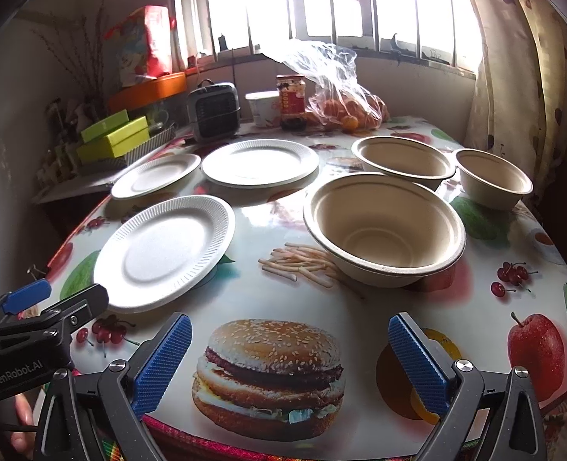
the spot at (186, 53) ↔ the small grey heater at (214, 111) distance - 21.0 inches
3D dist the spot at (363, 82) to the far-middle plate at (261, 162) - 21.0 inches
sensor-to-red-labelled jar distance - 18.7 inches
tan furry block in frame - No
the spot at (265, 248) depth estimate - 8.5 inches
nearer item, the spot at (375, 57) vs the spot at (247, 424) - The spot at (247, 424)
